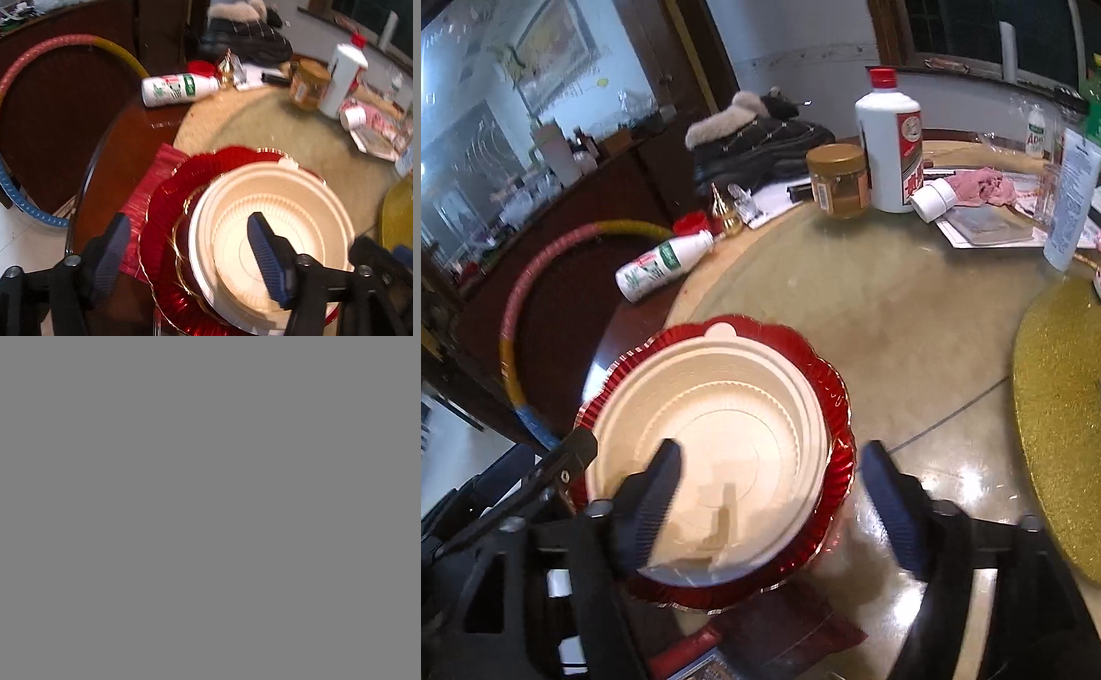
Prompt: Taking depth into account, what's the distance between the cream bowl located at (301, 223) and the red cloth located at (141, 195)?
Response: About 18.1 centimeters.

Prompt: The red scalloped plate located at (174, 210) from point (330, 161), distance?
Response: About 32.1 centimeters.

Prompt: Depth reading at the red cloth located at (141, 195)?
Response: About 25.6 centimeters.

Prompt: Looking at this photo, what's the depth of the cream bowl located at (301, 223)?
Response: About 19.6 centimeters.

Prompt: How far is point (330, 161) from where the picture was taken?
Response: About 36.7 centimeters.

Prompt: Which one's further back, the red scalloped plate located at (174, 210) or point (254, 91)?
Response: Point (254, 91).

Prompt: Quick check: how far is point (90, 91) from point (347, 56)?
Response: About 101.6 centimeters.

